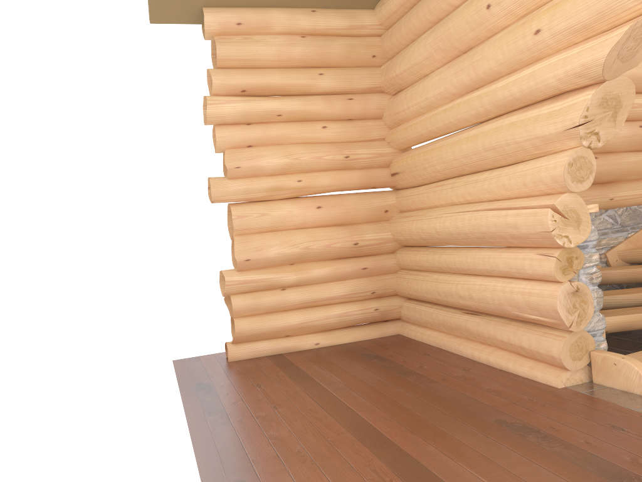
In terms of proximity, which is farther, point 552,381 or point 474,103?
point 474,103

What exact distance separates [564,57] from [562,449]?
2881 mm

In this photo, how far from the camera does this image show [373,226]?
749 centimetres

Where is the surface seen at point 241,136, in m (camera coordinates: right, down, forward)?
(-0.99, -1.30, 6.93)

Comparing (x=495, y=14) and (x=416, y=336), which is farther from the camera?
(x=416, y=336)

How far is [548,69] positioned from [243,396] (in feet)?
13.0

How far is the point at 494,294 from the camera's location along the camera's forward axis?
5.42 m

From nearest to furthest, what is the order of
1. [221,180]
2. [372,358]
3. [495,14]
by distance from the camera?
[495,14] → [372,358] → [221,180]

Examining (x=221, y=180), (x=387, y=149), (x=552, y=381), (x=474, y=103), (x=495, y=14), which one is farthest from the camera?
(x=387, y=149)

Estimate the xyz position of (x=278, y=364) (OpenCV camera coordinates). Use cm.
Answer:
(-50, 145, 653)

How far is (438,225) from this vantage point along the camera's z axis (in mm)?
6185

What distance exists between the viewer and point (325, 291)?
728 centimetres

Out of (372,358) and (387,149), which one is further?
(387,149)

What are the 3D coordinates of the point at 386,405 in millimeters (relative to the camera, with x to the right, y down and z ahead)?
(551, 1384, 4674)

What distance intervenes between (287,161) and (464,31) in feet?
8.65

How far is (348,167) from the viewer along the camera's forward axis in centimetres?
739

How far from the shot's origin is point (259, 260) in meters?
6.95

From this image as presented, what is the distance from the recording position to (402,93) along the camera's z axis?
274 inches

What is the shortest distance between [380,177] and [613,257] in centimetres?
299

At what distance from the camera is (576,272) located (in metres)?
4.69

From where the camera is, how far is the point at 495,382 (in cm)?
500

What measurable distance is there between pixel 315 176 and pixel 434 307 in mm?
2258

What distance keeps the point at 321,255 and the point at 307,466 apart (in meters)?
3.83
